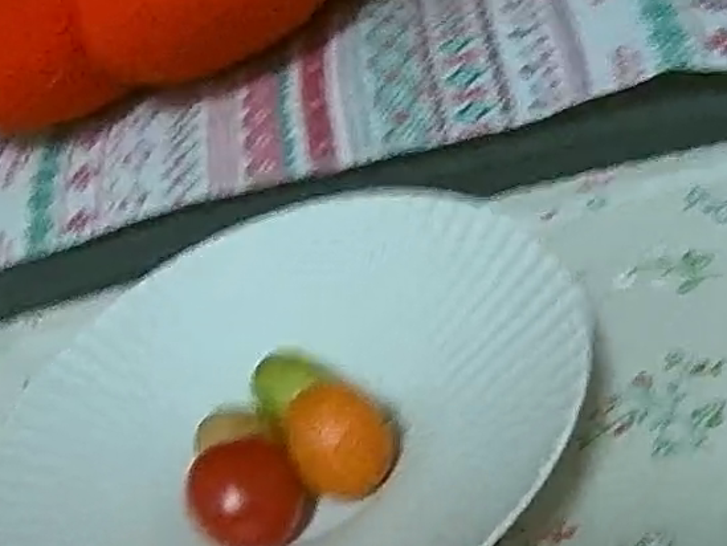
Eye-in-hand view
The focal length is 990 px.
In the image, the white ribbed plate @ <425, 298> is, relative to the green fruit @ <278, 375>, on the right.
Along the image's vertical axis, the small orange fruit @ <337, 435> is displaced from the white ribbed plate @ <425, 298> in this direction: down.
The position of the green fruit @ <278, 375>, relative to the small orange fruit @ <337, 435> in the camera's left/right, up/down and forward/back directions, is 0.7 inches to the left, 0.7 inches up and 1.5 inches forward.
